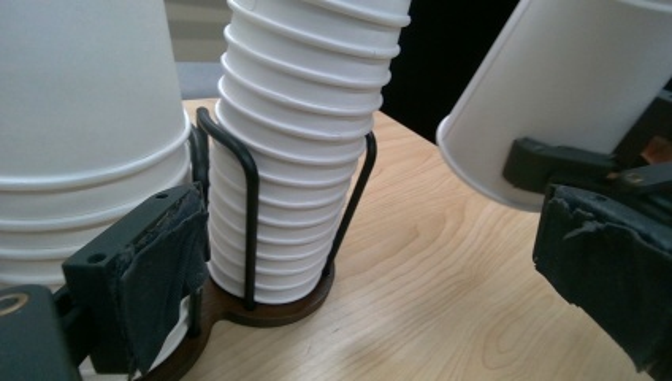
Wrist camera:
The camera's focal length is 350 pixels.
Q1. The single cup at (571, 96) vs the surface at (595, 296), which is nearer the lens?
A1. the surface at (595, 296)

